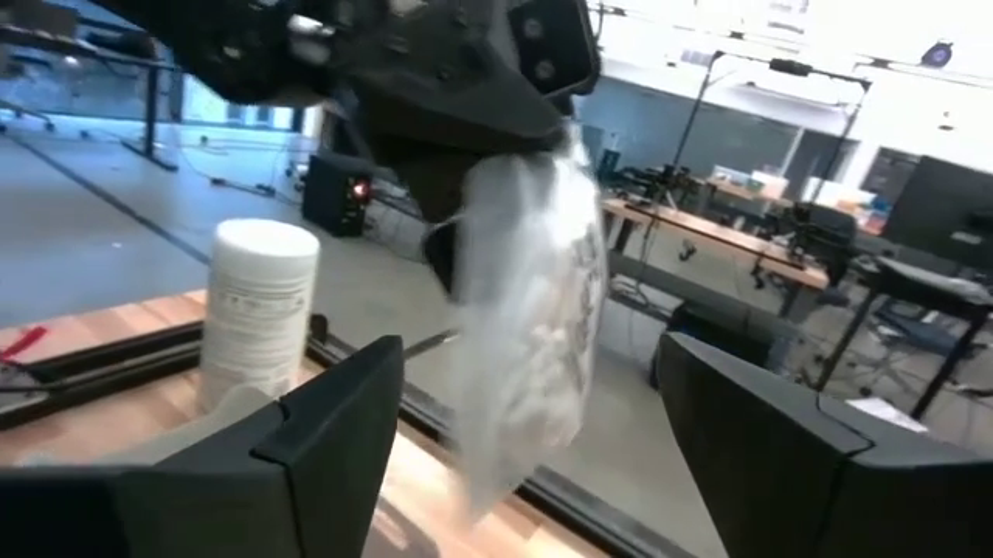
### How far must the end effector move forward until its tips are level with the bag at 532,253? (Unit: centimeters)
3

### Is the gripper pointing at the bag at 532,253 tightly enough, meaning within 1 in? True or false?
True

